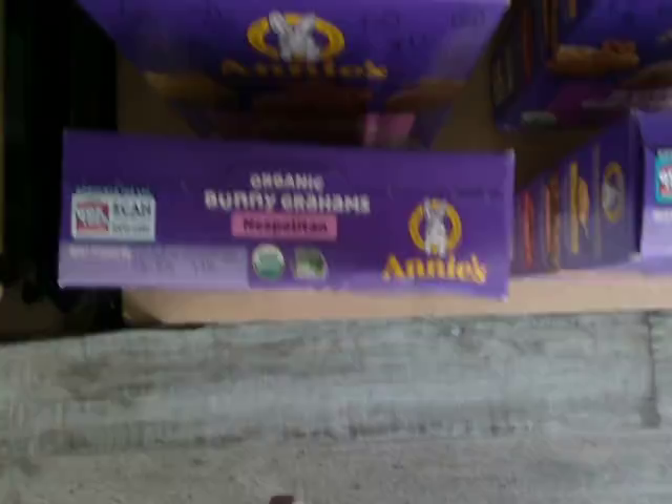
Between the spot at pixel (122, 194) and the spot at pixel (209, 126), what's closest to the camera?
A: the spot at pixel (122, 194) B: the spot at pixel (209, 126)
A
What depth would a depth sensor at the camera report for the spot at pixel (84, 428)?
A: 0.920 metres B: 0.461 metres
B
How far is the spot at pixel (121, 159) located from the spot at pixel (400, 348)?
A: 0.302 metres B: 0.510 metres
A
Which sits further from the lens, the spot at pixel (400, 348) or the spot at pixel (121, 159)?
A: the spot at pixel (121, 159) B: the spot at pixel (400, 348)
B
